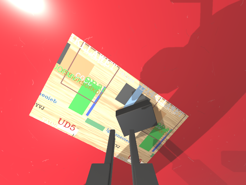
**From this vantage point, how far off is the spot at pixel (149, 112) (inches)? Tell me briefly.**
The spot at pixel (149, 112) sits 8.8 inches from the camera.

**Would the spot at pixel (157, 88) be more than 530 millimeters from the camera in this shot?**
Nope

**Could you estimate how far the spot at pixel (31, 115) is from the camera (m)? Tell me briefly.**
The z-distance from the camera to the spot at pixel (31, 115) is 0.240 meters.

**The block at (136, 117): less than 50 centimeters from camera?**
Yep

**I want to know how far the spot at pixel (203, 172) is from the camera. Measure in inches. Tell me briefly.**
The spot at pixel (203, 172) lies at roughly 13.2 inches from the camera.

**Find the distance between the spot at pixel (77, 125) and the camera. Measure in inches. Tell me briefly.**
Seen from the camera, the spot at pixel (77, 125) lies at a depth of 10.1 inches.

